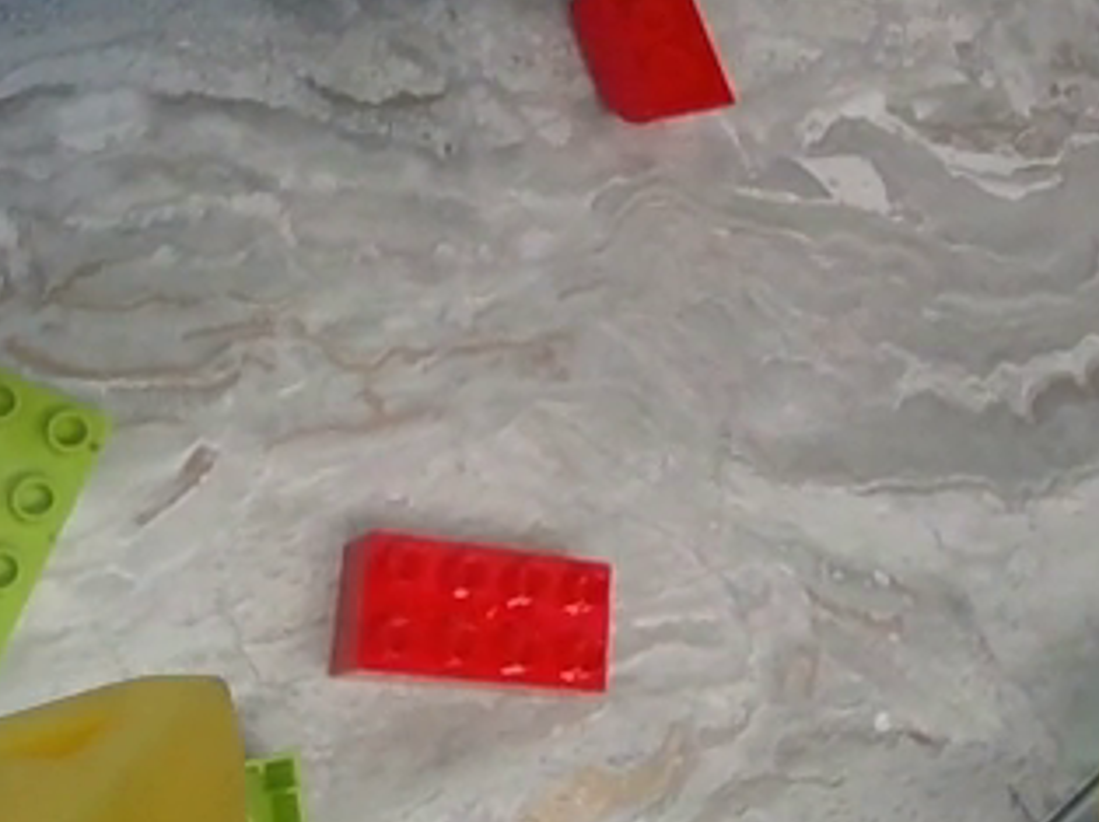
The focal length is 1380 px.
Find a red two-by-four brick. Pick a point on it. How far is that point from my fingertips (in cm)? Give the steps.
Where the fingertips would meet: at (673, 753), depth ≈ 9.3 cm
Red two-by-four brick: at (432, 610), depth ≈ 31.7 cm
Ahead = object depth - fingertip depth = 31.7 - 9.3 = 22.4 cm
Right of the fingertips ≈ -5.2 cm
Down from the fingertips ≈ 5.1 cm
Distance = √(ahead² + right² + down²) = √(22.4² + (-5.2)² + 5.1²) = 23.6 cm
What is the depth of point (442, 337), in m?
0.36
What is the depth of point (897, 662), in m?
0.40
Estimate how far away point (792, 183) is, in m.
0.44
